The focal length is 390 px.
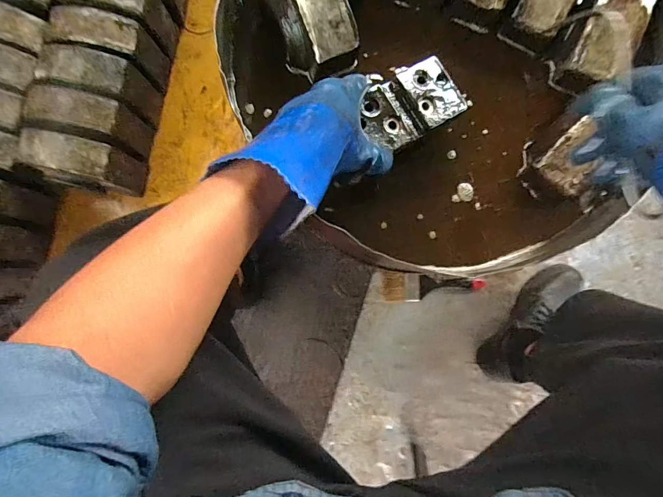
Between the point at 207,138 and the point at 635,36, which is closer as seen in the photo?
the point at 635,36

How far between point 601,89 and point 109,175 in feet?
2.423

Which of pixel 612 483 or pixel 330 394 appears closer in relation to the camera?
pixel 612 483

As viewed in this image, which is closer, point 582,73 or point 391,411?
point 582,73

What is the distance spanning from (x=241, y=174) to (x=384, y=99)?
0.747 ft

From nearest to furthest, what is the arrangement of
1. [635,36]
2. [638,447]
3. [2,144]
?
[638,447]
[635,36]
[2,144]

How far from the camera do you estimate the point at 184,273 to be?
0.258 metres

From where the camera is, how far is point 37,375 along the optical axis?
0.193m

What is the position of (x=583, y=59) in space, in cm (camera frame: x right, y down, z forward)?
(30.7, -23.0, 47.3)

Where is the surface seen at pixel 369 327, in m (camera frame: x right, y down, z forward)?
(0.079, 0.163, 0.812)

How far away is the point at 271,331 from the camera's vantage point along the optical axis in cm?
82.1

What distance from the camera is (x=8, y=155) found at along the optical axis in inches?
26.74

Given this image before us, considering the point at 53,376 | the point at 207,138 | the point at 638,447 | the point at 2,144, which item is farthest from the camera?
the point at 207,138

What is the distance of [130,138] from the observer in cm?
74.5

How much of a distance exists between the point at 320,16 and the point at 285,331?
58.7cm

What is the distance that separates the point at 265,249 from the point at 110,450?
0.615m

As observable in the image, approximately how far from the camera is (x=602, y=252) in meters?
0.859

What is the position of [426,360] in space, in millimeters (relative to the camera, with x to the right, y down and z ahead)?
(199, 233, 817)

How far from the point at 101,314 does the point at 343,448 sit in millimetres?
701

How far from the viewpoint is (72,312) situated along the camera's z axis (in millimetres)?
227

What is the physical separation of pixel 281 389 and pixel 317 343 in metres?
0.118

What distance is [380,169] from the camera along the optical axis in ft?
1.351

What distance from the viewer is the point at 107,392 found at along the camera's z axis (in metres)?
0.208
